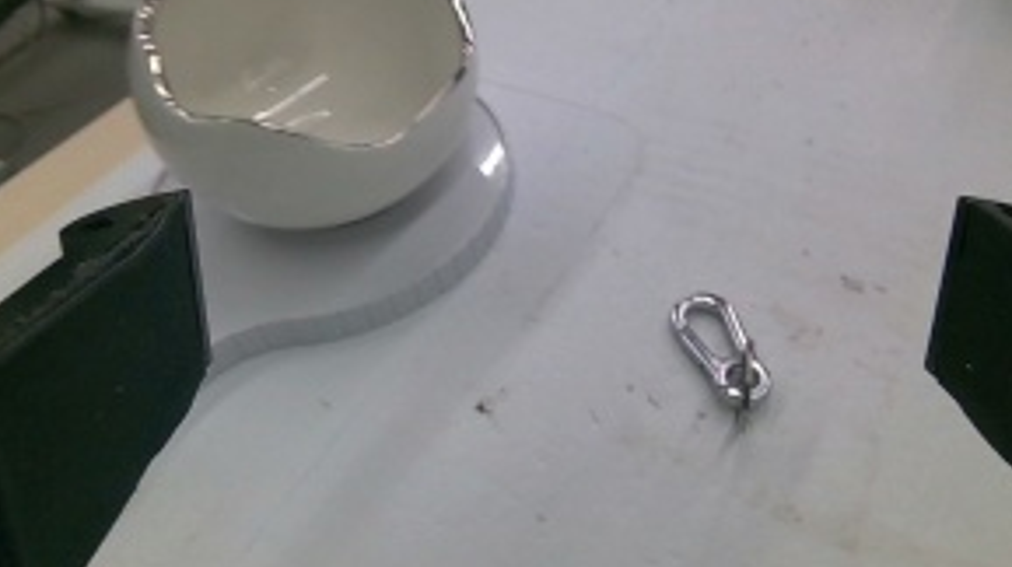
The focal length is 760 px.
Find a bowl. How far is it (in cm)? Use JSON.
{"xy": [302, 40], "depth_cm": 34.2}
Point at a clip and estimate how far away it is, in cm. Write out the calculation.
Location: (740, 379)
Opposite edges: (686, 298), (760, 396)
Size in pixels = √((760 − 686)² + (396 − 298)²) = 123 px
Physical size ≈ 4.4 cm
Distance = focal length × physical size ÷ size in pixels = 760 × 4.4 ÷ 123 = 27.2 cm
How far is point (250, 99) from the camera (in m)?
0.337
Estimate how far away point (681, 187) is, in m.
0.335
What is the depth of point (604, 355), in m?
0.274
